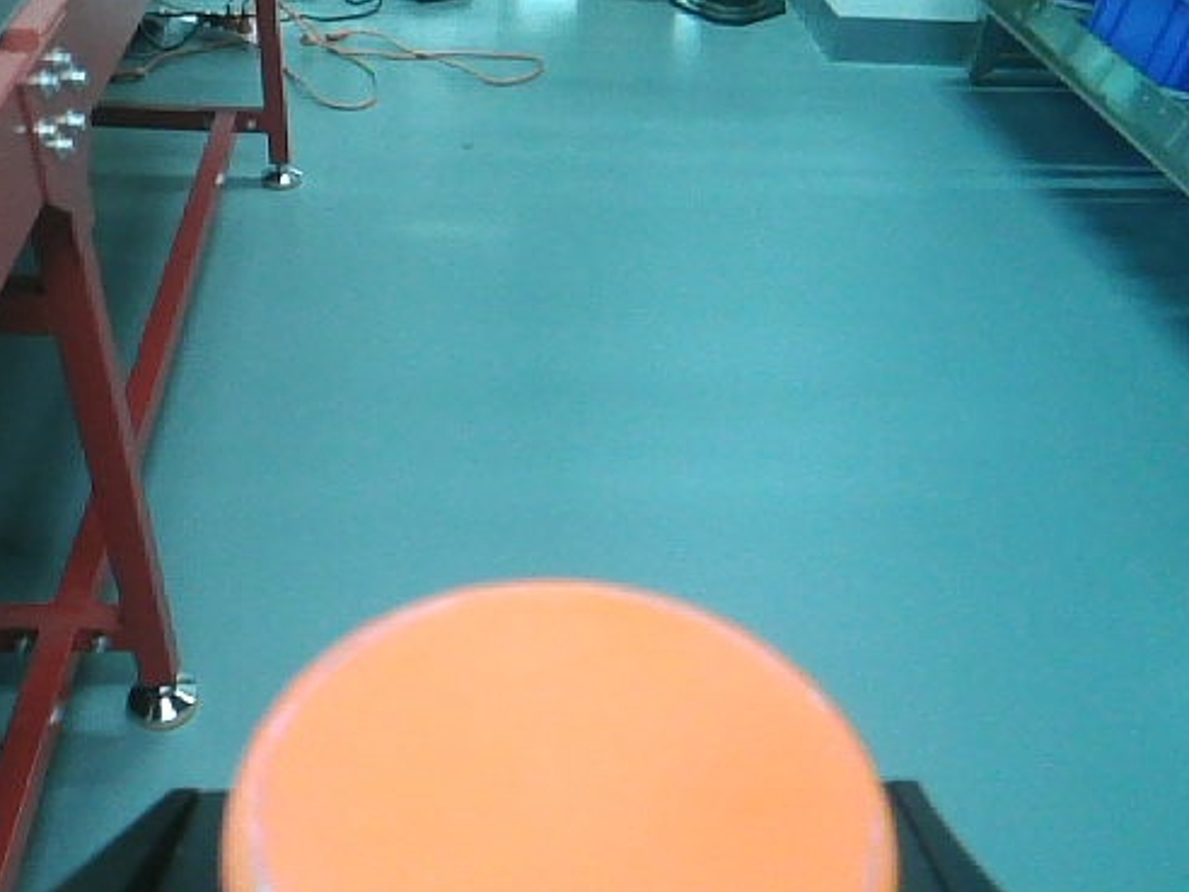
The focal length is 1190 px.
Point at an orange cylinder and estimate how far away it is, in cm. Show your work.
Position in the image: (559, 842)
Edges: (223, 867), (892, 867)
Apparent size = 892 - 223 = 669 px
True size ~ 4.7 cm
Distance from the camera = focal length * true size / apparent size = 1190 * 4.7 / 669 = 8.4 cm
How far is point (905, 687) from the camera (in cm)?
147.1
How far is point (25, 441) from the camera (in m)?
1.747
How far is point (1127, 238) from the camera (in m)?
2.468
